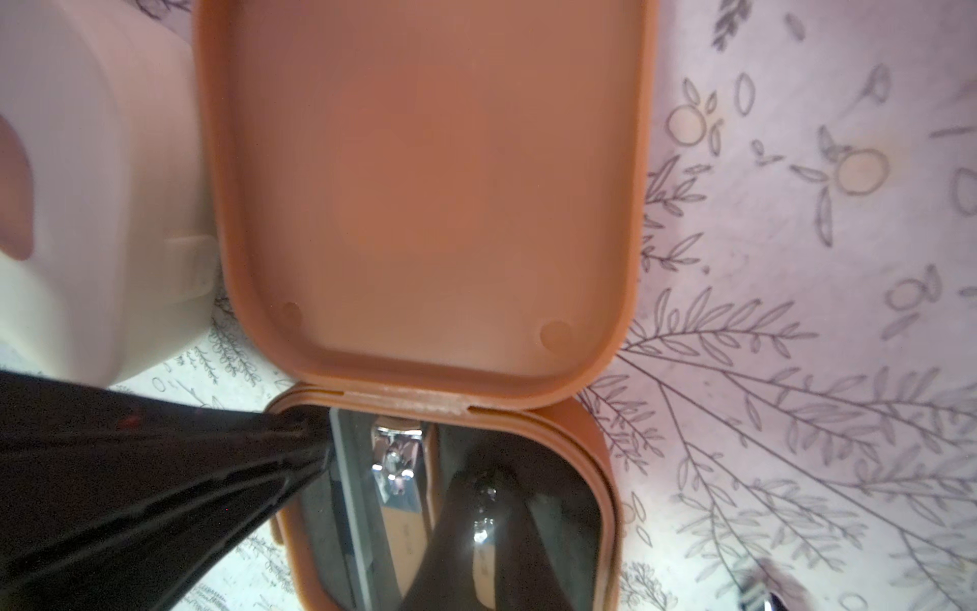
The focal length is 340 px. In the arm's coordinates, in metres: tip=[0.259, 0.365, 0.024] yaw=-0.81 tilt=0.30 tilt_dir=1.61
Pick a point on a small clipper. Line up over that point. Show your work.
Small clipper: at (484, 574)
Where the gripper would land: (492, 468)
Offset right in the image ≈ -0.001 m
Offset up in the image ≈ -0.033 m
Image right, in the arm's axes = (cos(yaw), sin(yaw)) = (cos(-0.81), sin(-0.81)) = (0.689, -0.724)
Image up, in the arm's axes = (-sin(yaw), cos(yaw)) = (0.724, 0.689)
Move = offset right × image right + offset up × image up = -0.001 × (0.689, -0.724) + (-0.033) × (0.724, 0.689) = (-0.025, -0.022) m
New position = tip + move = (0.259, 0.365) + (-0.025, -0.022) = (0.234, 0.343) m
Length of the move = √((-0.025)² + (-0.022)²) = 0.033 m
Lined up to begin with (within 0.02 m)? 0.033 ≥ 0.02, so no
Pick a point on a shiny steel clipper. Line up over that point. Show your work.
Shiny steel clipper: at (397, 476)
Where the gripper would land: (492, 468)
Offset right in the image ≈ -0.025 m
Offset up in the image ≈ 0.004 m
Image right, in the arm's axes = (cos(yaw), sin(yaw)) = (cos(-0.81), sin(-0.81)) = (0.689, -0.724)
Image up, in the arm's axes = (-sin(yaw), cos(yaw)) = (0.724, 0.689)
Move = offset right × image right + offset up × image up = -0.025 × (0.689, -0.724) + 0.004 × (0.724, 0.689) = (-0.014, 0.021) m
New position = tip + move = (0.259, 0.365) + (-0.014, 0.021) = (0.245, 0.386) m
Length of the move = √((-0.014)² + 0.021²) = 0.025 m
Lined up to begin with (within 0.02 m)? 0.025 ≥ 0.02, so no
